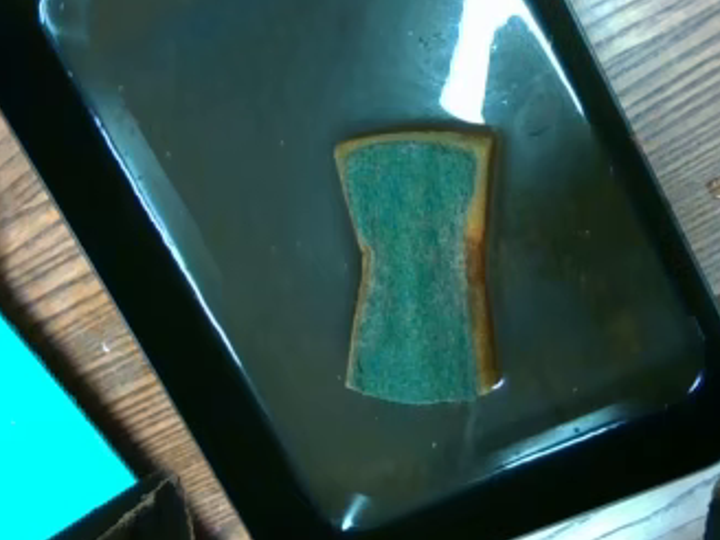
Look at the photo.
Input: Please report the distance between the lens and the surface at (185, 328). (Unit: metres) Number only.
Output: 0.290
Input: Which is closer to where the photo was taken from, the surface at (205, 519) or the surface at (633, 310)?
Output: surface at (633, 310)
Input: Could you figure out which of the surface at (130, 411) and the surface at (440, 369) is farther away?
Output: surface at (130, 411)
